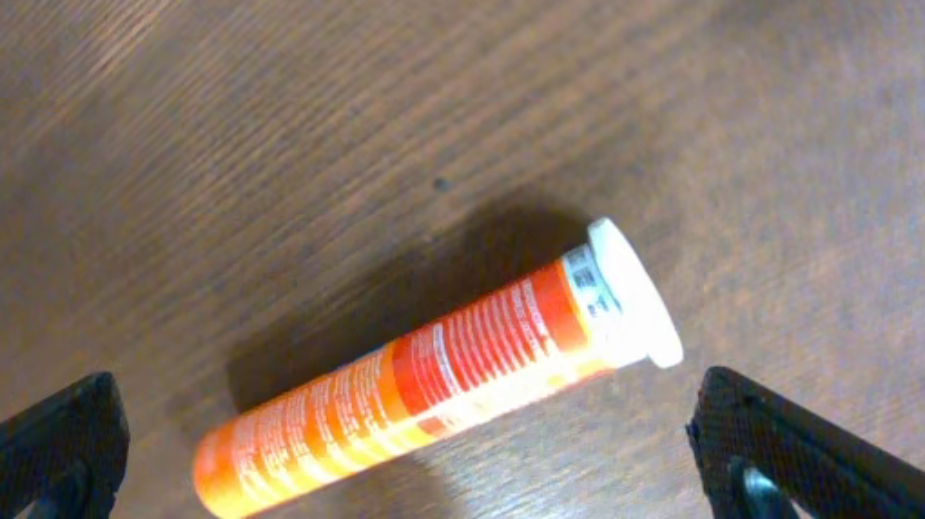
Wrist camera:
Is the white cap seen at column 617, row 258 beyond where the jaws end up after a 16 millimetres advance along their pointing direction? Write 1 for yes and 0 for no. 1
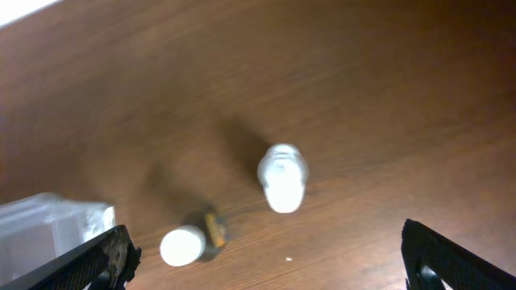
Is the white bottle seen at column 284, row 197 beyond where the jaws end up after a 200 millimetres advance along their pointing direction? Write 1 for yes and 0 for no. 0
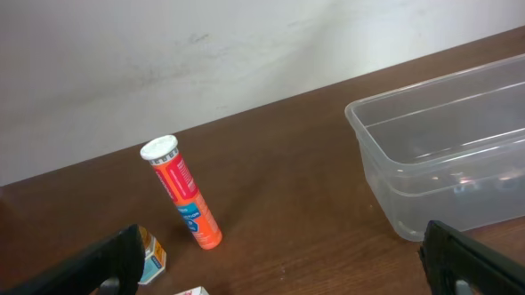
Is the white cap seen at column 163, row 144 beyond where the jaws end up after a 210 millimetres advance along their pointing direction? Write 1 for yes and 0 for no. 0
